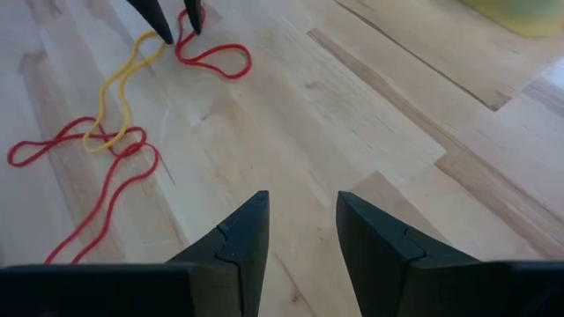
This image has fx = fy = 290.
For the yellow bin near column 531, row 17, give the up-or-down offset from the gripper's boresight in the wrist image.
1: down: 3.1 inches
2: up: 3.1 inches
2
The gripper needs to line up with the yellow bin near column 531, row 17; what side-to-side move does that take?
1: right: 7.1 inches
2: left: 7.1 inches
1
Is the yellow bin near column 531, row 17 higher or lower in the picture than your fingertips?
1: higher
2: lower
1
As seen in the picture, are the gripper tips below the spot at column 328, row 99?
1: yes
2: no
1
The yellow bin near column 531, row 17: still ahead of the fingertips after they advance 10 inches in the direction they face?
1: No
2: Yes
1
